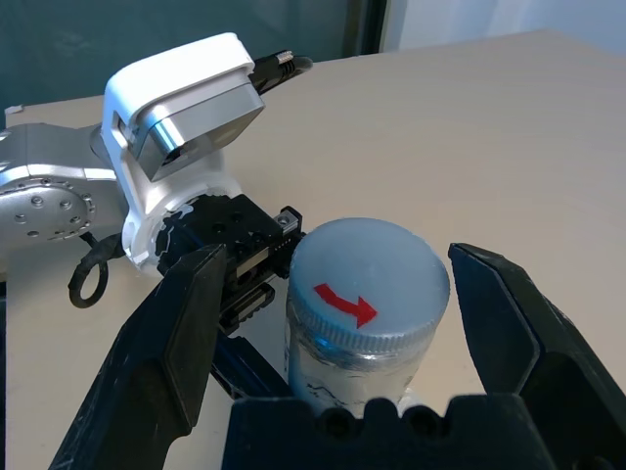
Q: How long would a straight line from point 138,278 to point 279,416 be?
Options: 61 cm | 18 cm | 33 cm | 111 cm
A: 33 cm
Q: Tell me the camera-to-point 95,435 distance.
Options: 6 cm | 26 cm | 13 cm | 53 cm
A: 6 cm
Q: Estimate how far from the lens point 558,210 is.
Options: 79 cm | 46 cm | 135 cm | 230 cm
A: 46 cm
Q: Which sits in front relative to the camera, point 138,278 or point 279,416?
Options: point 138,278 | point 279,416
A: point 279,416
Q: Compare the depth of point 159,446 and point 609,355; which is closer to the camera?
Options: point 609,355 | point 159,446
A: point 159,446
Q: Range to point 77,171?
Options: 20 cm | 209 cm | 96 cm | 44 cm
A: 20 cm
